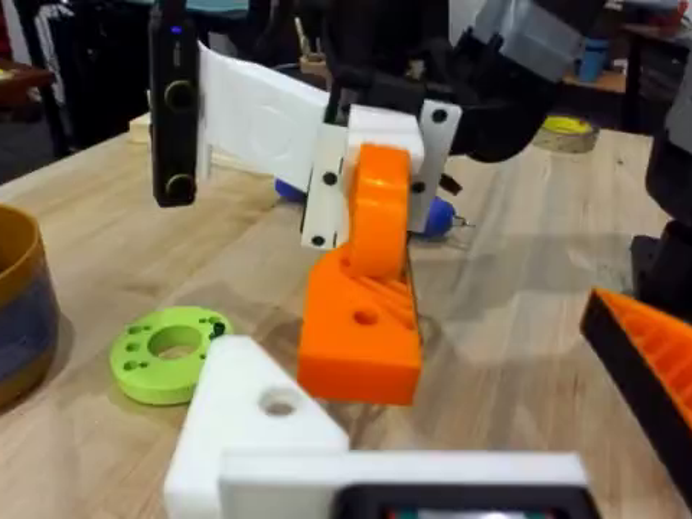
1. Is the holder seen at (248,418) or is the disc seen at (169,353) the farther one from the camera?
I think the disc.
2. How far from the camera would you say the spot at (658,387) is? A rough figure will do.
The spot at (658,387) sits about 163 mm away.
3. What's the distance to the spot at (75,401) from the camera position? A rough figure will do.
That's 353 mm.
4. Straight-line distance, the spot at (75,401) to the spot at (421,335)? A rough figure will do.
About 257 mm apart.
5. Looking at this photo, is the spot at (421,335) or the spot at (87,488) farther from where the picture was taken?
the spot at (421,335)
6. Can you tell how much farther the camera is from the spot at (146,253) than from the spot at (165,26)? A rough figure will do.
Roughly 217 mm.
